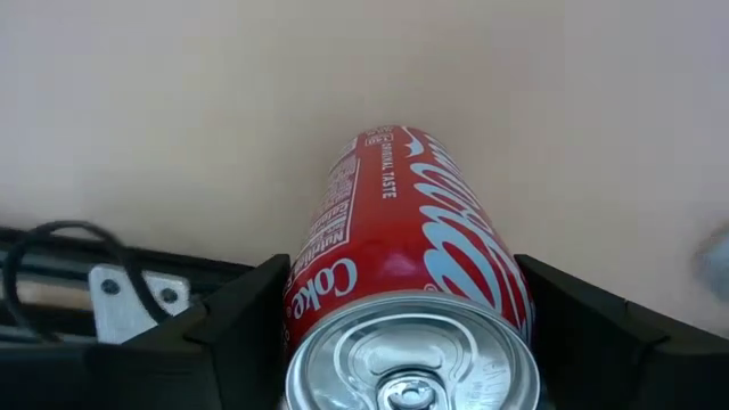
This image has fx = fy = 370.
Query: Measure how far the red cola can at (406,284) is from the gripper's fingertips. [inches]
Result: around 1.4 inches
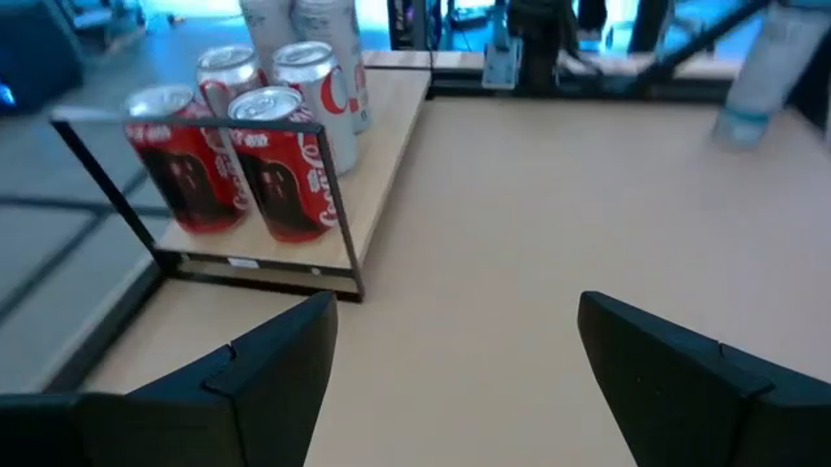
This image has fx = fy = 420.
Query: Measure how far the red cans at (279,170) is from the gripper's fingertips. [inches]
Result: around 9.6 inches
